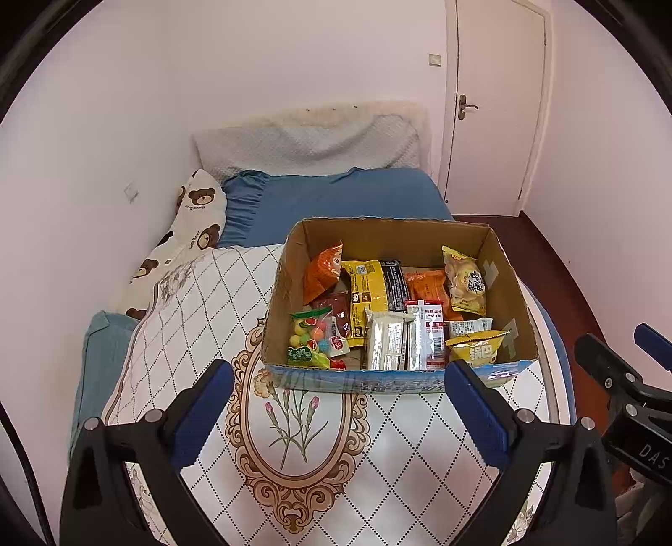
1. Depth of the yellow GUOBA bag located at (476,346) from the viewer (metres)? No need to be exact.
0.32 metres
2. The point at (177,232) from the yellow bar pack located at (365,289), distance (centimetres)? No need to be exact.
119 centimetres
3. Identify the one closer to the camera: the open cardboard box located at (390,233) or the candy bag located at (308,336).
the candy bag
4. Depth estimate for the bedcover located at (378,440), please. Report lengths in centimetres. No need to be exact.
29 centimetres
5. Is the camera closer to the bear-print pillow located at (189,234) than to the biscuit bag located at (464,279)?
no
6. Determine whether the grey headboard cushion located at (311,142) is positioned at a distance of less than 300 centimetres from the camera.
yes
